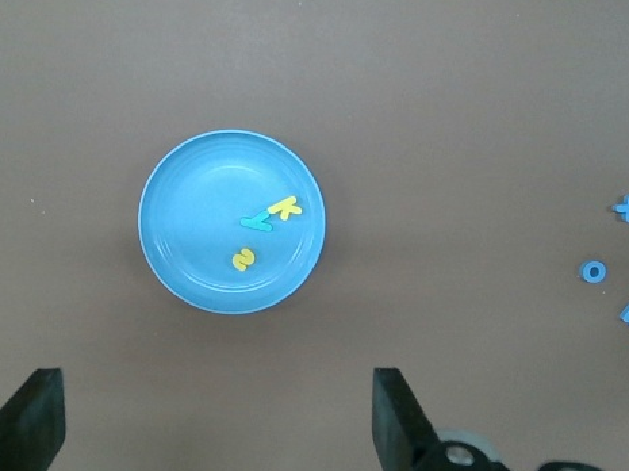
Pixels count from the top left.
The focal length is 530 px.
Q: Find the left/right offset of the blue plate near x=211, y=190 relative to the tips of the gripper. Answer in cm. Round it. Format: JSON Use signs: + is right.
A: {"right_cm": -4}
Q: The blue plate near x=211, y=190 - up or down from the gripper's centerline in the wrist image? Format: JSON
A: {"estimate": "up"}
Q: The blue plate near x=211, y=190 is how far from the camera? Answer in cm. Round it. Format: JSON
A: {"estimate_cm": 57}
